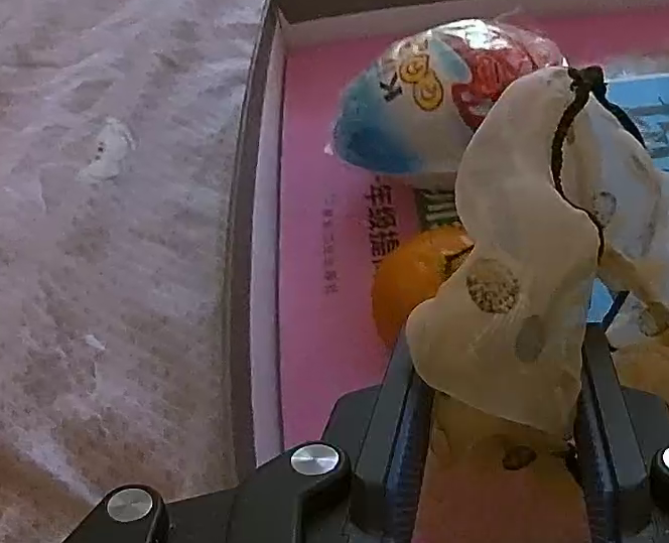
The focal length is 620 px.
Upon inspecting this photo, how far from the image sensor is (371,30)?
0.825ft

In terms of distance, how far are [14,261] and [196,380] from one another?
0.09m

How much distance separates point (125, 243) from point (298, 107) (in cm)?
8.4

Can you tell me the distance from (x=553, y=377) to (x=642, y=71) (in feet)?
0.59

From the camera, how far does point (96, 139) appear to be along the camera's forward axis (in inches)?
9.34

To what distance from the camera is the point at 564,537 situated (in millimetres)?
99

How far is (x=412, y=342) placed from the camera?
0.315 feet

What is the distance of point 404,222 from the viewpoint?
19.7 centimetres

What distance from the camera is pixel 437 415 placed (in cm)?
10.1

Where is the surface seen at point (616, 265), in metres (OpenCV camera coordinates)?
(0.054, 0.000, 0.111)

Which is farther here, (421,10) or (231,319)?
(421,10)

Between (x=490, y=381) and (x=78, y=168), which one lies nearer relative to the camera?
(x=490, y=381)

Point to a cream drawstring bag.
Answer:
(547, 256)

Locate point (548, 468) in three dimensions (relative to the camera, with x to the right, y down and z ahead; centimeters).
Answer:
(3.5, 3.5, 10.0)

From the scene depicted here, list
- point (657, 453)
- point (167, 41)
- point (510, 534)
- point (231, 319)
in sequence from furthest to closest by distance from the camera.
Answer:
point (167, 41) → point (231, 319) → point (510, 534) → point (657, 453)

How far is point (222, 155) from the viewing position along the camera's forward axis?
229 millimetres

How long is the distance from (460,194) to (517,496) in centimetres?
5.3

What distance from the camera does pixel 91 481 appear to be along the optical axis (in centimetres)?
16.5
